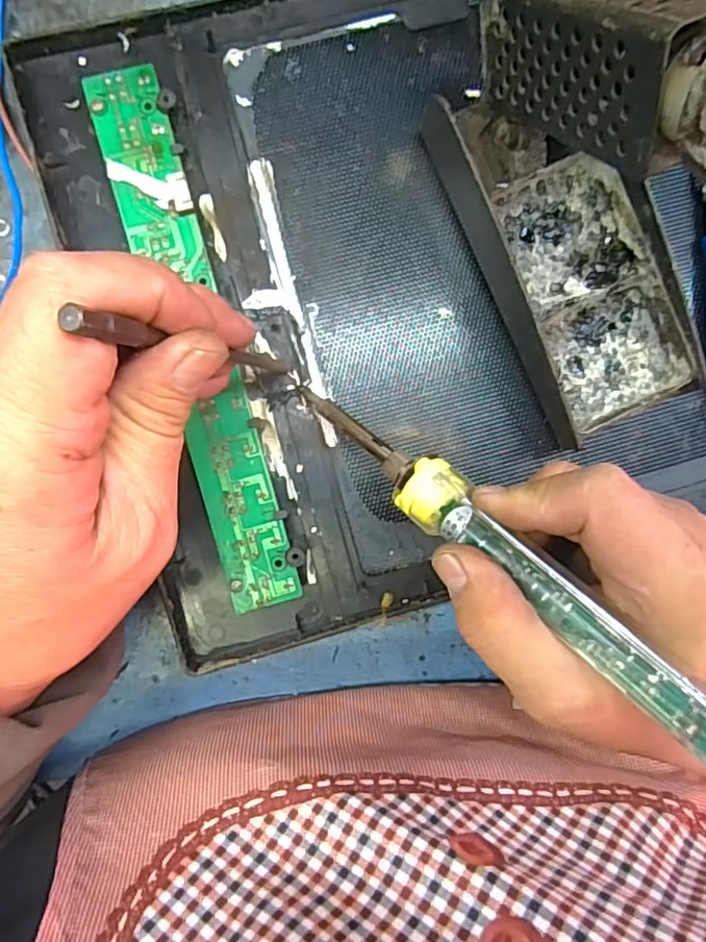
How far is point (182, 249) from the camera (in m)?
0.263
